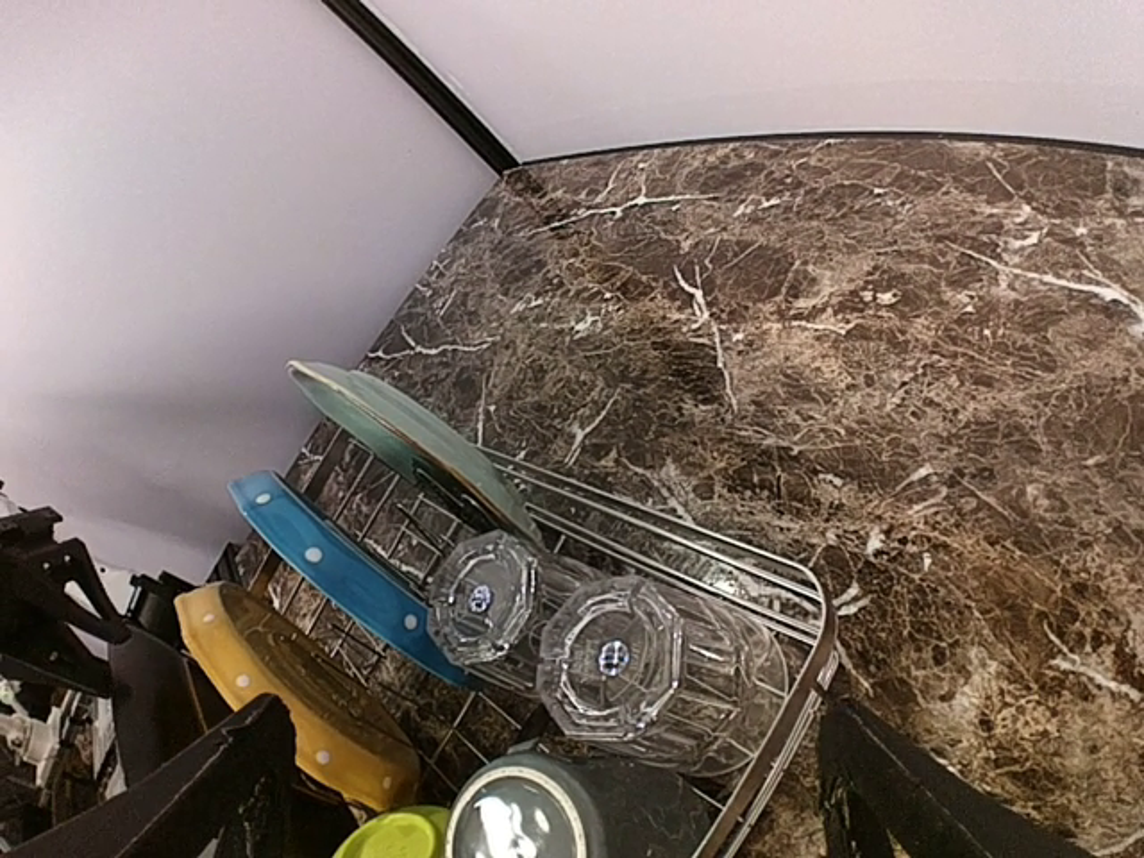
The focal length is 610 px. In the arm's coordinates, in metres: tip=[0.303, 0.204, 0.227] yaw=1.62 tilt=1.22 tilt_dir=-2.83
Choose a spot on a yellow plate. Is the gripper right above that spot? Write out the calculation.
Yellow plate: pixel (243, 644)
Going straight down, the gripper lands at: (764, 777)
Error right in the picture ≈ -0.243 m
Error up in the picture ≈ 0.073 m
Picture right, in the arm's axes = (cos(yaw), sin(yaw)) = (cos(1.62), sin(1.62)) = (-0.049, 0.999)
Picture up, in the arm's axes = (-sin(yaw), cos(yaw)) = (-0.999, -0.049)
Move = error right × picture right + error up × picture up = -0.243 × (-0.049, 0.999) + 0.073 × (-0.999, -0.049) = (-0.061, -0.246) m
Target = tip + move = (0.303, 0.204) + (-0.061, -0.246) = (0.242, -0.042) m
Length of the move = √((-0.061)² + (-0.246)²) = 0.253 m
Lined up (within 0.02 m)? 0.253 ≥ 0.02, so no
